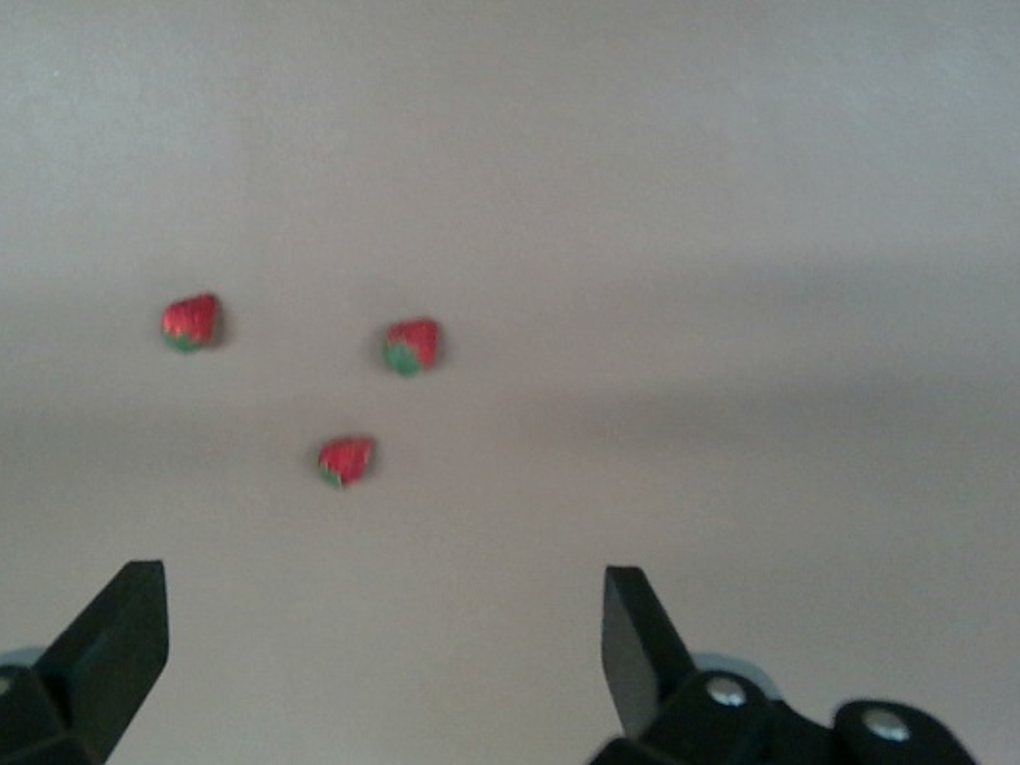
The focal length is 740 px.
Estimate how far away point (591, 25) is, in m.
0.430
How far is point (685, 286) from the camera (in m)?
0.459
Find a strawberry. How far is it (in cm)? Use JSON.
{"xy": [413, 342], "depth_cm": 44.5}
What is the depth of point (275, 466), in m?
0.490
